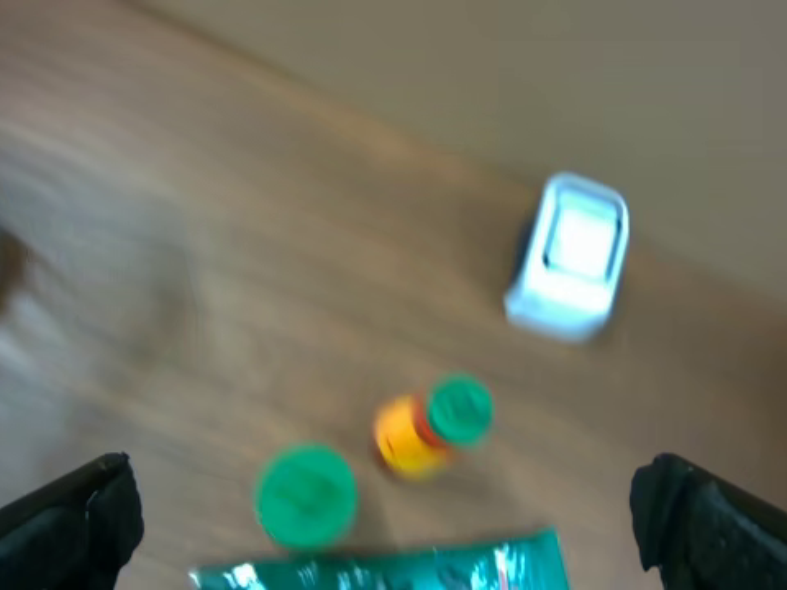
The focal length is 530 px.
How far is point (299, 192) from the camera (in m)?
0.540
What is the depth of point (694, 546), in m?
0.083
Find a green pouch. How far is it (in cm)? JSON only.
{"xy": [515, 564], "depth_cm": 42.9}
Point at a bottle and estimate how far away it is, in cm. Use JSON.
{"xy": [432, 425], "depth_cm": 32.5}
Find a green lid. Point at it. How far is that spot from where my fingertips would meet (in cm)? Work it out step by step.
Where the fingertips would meet: pixel (389, 484), depth ≈ 9.5 cm
Green lid: pixel (307, 489), depth ≈ 35.1 cm
Ahead = object depth - fingertip depth = 35.1 - 9.5 = 25.6 cm
Right of the fingertips ≈ -5.7 cm
Down from the fingertips ≈ 9.4 cm
Straight-line distance = √(ahead² + right² + down²) = √(25.6² + (-5.7)² + 9.4²) = 27.9 cm
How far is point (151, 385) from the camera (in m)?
0.432
